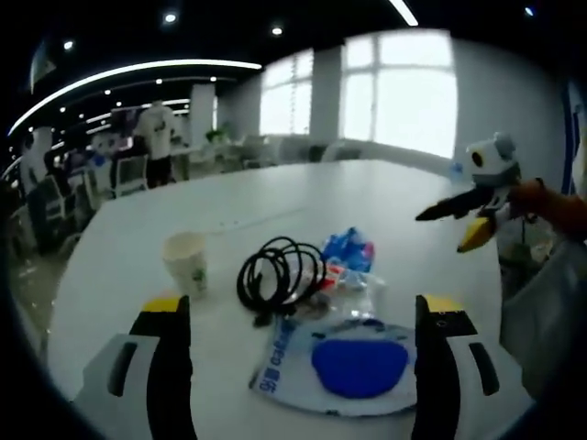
Input: Can you tell how far the pouch near (339,368) is from the camera, in centimetres? Leave out the unit.
Output: 15.2
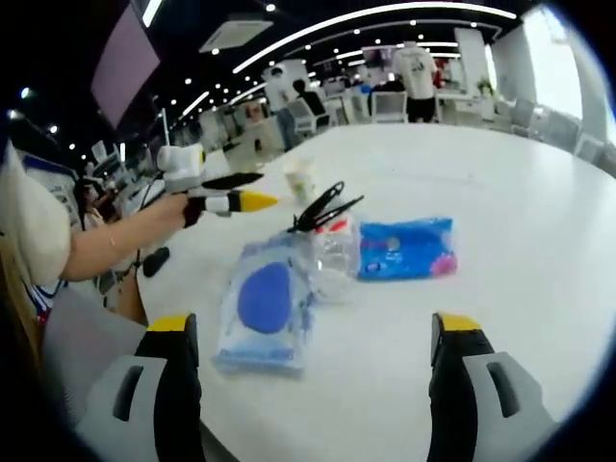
Input: Can you tell how far the blue packet near (404,250) is from the camera, in centimetres? Leave out the unit.
Output: 24.2
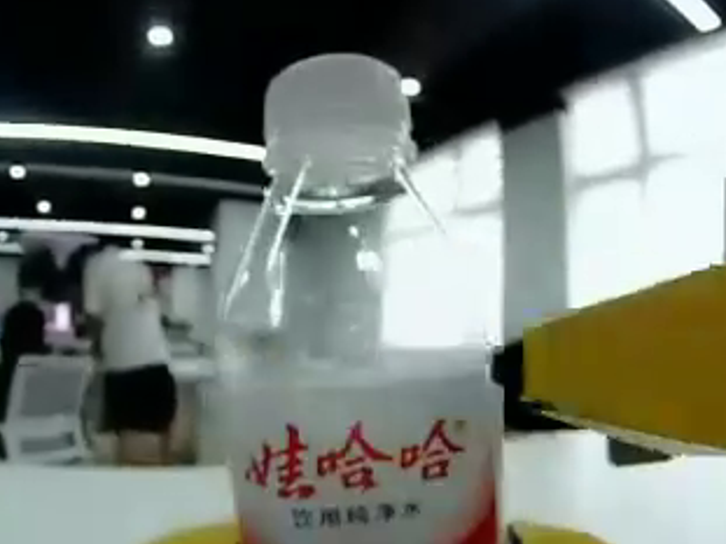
Input: Can you tell how far the surface at (542,180) is from the camera, in centimetres? Leave out the unit.
Output: 313.3
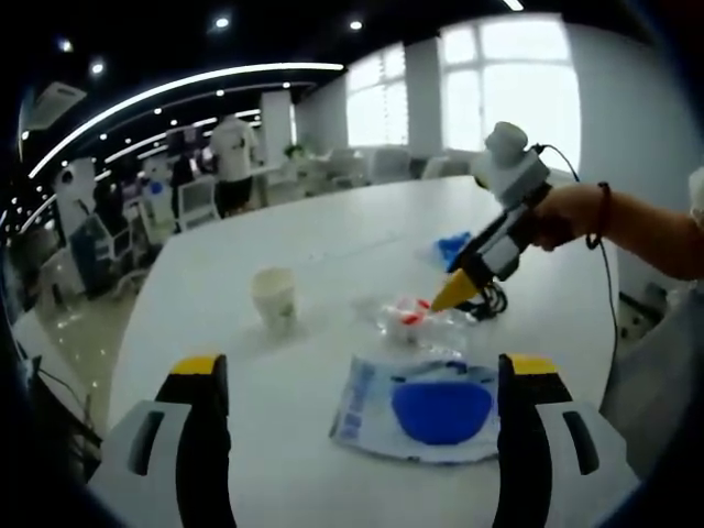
Input: Can you tell how far the paper cup near (274,297) is from the camera, in centimetres? Leave out the unit.
Output: 27.7
